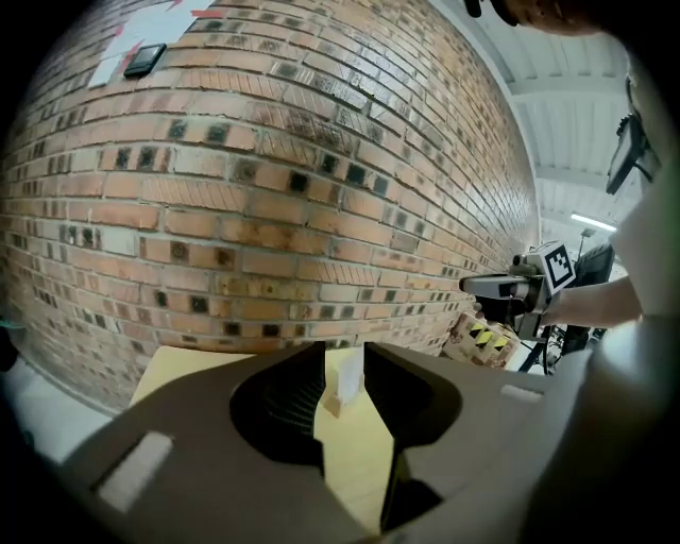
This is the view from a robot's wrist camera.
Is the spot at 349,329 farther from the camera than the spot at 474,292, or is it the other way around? The spot at 349,329.
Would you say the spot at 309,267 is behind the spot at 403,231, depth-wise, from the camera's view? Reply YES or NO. NO.
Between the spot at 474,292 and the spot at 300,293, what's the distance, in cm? 35.9 cm.
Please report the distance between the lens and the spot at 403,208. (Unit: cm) 43.0 cm.
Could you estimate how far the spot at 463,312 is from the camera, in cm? 86.6 cm.
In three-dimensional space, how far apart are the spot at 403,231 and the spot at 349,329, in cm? 35.4 cm.
